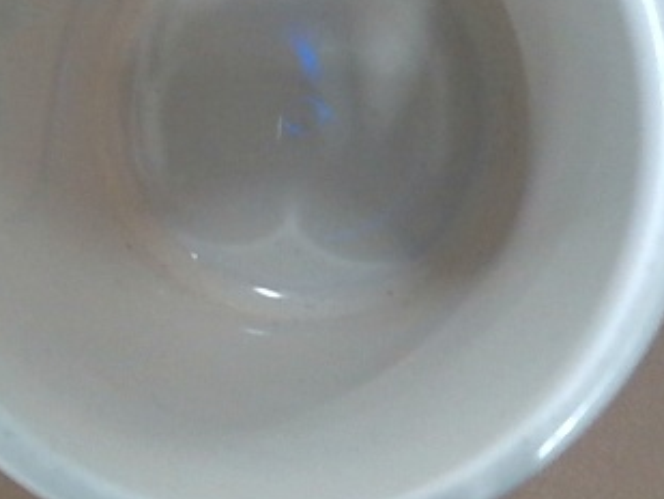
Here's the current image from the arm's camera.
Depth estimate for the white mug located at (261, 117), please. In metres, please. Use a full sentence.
The camera depth at the white mug located at (261, 117) is 0.167 metres.
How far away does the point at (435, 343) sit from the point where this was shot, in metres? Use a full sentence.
From where the picture was taken, the point at (435, 343) is about 0.136 metres away.
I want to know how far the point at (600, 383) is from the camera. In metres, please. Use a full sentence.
The range from the camera to the point at (600, 383) is 0.100 metres.
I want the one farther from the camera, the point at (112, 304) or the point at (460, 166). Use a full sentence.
Depth comparison of the point at (112, 304) and the point at (460, 166): the farther is the point at (460, 166).
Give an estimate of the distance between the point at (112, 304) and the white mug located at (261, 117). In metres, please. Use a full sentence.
In the real scene, the point at (112, 304) and the white mug located at (261, 117) are separated by 0.051 metres, point to point.
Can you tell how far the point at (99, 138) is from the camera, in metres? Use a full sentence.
The distance from the camera to the point at (99, 138) is 0.158 metres.
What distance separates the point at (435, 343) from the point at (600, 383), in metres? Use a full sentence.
The direct distance between the point at (435, 343) and the point at (600, 383) works out to 0.039 metres.
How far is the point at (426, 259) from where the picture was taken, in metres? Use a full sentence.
Seen from the camera, the point at (426, 259) lies at a depth of 0.169 metres.
